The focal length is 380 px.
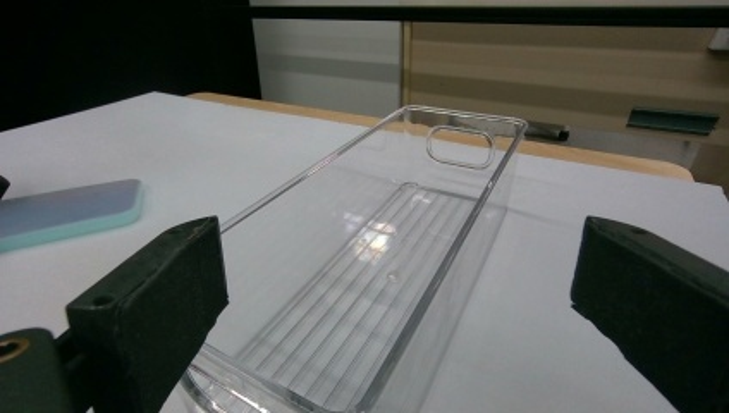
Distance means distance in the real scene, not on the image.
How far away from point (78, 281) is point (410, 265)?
8.61 inches

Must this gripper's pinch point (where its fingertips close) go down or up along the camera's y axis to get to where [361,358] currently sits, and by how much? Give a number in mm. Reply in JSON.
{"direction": "down", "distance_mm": 70}

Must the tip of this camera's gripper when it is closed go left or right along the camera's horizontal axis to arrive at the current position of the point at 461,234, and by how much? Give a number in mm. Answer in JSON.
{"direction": "right", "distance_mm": 31}

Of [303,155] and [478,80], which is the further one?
[478,80]

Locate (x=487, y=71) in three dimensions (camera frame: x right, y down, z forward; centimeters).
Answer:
(44.7, -48.6, 134.5)

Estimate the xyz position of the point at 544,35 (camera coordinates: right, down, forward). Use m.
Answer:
(0.584, -0.552, 1.201)

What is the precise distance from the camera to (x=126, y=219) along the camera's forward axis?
30.3 centimetres

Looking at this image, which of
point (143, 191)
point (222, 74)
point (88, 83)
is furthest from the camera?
point (222, 74)

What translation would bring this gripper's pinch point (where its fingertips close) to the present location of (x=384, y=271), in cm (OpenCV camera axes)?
(0.4, 3.6, 12.9)

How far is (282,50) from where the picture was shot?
5.571ft

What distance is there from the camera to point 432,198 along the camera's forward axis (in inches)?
12.56

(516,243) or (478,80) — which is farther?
(478,80)

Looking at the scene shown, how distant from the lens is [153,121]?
537 millimetres

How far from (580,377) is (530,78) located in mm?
1315

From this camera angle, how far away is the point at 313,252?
23.5 cm

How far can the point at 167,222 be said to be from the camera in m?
0.30

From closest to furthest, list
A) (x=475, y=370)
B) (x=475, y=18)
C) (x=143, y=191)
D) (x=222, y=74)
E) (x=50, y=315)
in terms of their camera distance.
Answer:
1. (x=475, y=370)
2. (x=50, y=315)
3. (x=143, y=191)
4. (x=475, y=18)
5. (x=222, y=74)

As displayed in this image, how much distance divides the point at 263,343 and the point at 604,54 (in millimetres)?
1355

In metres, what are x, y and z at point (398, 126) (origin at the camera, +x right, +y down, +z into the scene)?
(0.028, -0.064, 0.303)

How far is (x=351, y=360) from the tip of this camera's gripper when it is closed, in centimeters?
10.2

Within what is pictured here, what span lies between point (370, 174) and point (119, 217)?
20.7cm

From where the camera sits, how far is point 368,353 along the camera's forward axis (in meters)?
0.19

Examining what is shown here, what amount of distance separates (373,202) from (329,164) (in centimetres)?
8.1

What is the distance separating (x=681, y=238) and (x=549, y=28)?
1152 millimetres

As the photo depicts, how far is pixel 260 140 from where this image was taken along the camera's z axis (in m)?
0.46

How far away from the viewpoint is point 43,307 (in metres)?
0.23

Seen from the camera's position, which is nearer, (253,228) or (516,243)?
(253,228)
